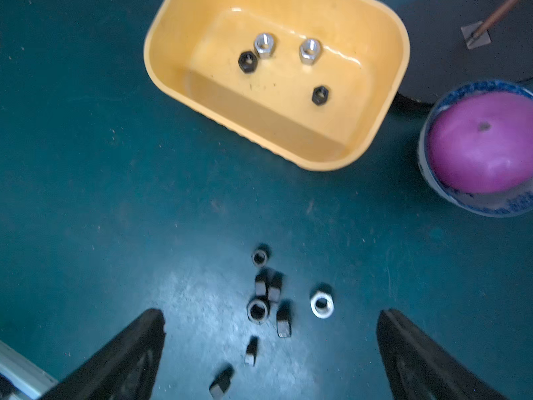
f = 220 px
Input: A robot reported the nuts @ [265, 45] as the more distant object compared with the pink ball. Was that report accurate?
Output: Yes
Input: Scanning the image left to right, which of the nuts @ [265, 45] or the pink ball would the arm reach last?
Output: The pink ball
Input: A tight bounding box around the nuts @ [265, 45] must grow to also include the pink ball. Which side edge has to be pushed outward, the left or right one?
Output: Right
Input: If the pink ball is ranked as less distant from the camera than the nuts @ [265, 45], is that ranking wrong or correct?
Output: Correct
